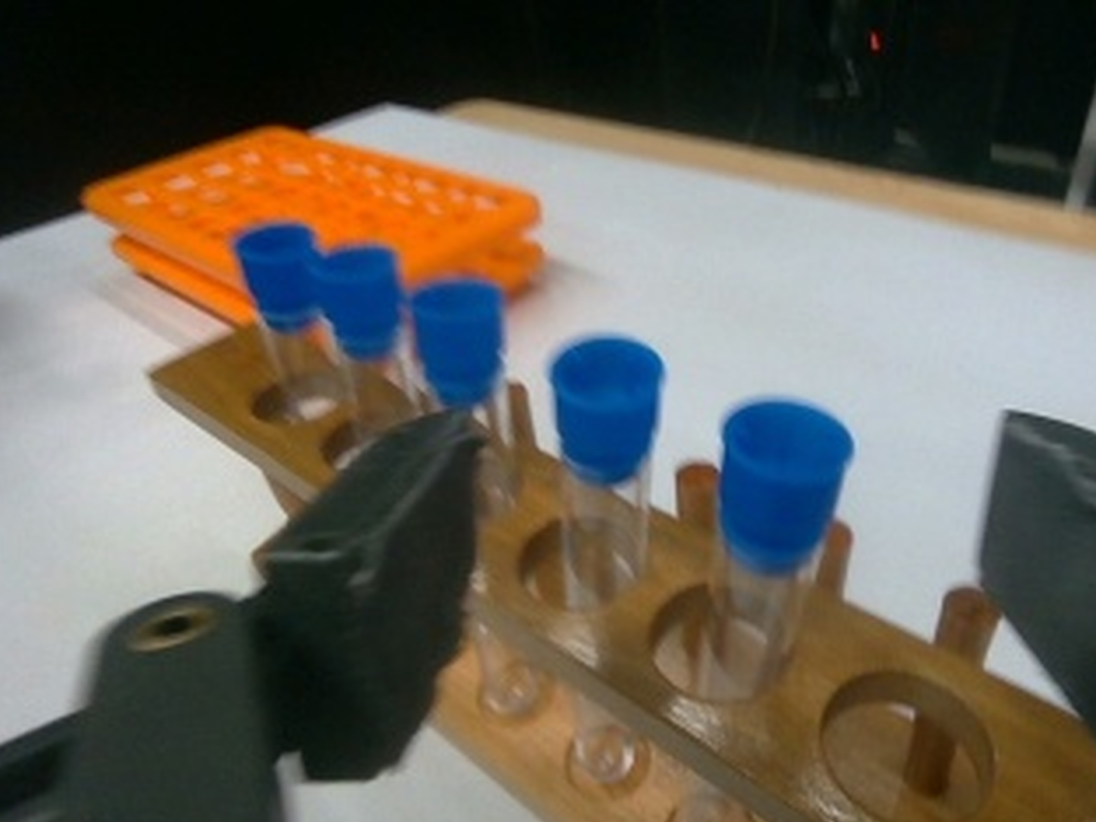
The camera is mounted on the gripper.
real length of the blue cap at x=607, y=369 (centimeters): 2
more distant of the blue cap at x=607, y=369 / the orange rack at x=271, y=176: orange rack
